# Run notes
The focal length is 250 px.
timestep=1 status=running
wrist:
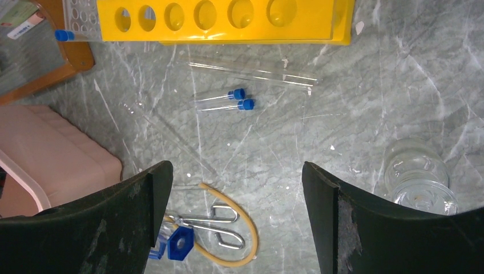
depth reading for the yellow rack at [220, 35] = 7.7 inches
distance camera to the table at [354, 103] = 9.9 inches
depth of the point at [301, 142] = 11.4 inches
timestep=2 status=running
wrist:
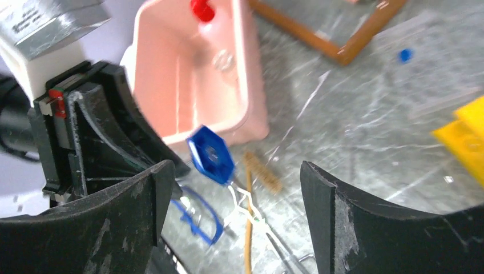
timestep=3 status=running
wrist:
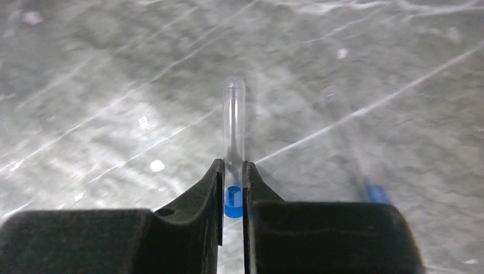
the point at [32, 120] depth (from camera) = 6.4 inches
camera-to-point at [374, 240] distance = 1.2 inches
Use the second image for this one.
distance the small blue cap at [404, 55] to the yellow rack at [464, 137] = 5.1 inches
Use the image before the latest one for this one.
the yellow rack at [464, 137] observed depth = 12.1 inches
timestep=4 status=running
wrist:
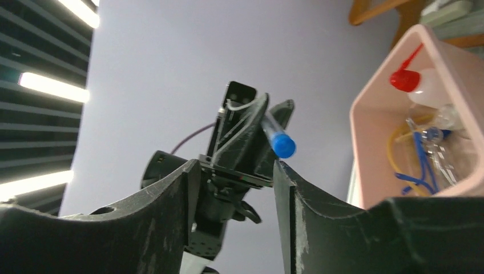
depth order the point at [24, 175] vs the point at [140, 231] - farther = The point at [24, 175]
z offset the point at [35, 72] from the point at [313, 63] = 52.0 inches
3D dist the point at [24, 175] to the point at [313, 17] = 106.8 inches
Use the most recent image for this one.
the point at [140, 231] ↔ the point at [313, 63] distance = 29.2 inches
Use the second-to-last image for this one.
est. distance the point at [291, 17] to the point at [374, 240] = 4.9 inches
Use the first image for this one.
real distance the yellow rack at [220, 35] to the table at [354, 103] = 5.9 inches
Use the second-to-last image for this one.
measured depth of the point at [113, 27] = 5.5 inches
